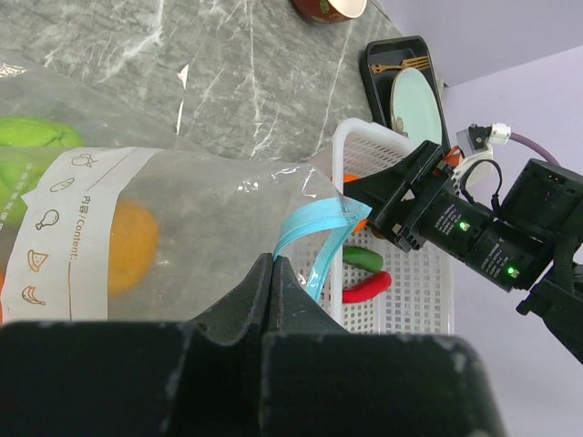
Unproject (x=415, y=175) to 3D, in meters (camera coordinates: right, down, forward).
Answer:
(0.125, -0.045, 0.353)

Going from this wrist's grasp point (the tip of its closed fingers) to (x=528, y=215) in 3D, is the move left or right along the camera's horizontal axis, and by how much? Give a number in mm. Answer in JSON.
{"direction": "right", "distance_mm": 211}

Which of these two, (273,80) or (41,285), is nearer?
(41,285)

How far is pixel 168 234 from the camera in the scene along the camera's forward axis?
1.070ft

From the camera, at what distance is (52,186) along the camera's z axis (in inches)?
8.14

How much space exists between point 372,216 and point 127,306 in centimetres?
24.7

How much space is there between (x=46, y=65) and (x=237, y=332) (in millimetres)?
296

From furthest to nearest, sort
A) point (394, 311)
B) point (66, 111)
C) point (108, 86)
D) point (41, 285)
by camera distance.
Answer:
point (394, 311) → point (108, 86) → point (66, 111) → point (41, 285)

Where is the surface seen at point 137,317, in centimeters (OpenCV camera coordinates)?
(-12.9, 8.1, 29.8)

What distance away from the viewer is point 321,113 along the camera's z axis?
1.600 feet

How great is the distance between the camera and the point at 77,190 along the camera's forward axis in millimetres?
206

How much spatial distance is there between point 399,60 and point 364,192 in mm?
386

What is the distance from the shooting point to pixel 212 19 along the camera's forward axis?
1.220 ft

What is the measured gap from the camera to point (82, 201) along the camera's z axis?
0.662ft

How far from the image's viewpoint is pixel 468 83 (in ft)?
2.621

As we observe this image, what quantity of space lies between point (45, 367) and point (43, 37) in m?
0.323

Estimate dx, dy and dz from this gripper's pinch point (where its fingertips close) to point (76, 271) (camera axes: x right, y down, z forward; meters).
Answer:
(-0.111, 0.010, 0.043)

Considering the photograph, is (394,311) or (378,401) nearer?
(378,401)

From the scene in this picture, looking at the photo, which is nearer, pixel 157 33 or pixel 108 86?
pixel 108 86

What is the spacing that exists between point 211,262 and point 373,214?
0.174 metres

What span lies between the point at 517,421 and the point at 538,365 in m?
0.110

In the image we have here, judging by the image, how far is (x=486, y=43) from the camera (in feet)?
2.252

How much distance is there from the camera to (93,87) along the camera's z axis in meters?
0.288

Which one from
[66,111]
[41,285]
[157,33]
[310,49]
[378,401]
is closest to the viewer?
[378,401]

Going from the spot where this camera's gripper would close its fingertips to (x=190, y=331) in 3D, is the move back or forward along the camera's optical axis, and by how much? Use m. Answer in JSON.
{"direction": "back", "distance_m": 0.112}

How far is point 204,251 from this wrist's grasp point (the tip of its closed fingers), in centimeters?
21.5

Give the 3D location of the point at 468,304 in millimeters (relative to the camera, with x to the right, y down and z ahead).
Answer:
(367, 172, 727)
